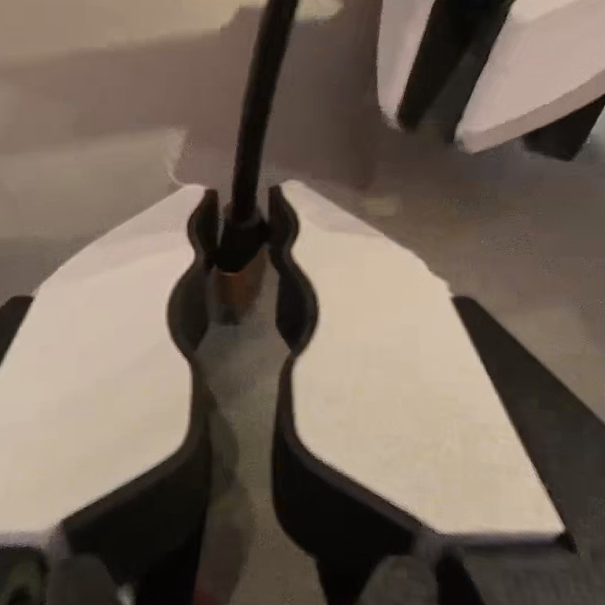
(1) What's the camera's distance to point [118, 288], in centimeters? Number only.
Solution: 9.3
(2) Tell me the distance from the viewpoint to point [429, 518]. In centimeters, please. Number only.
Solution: 6.8
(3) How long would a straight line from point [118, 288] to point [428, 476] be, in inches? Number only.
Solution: 2.0
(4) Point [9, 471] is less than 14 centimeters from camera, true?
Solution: Yes.
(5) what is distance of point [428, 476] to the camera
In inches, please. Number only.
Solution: 2.8
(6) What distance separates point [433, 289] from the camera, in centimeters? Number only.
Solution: 9.8
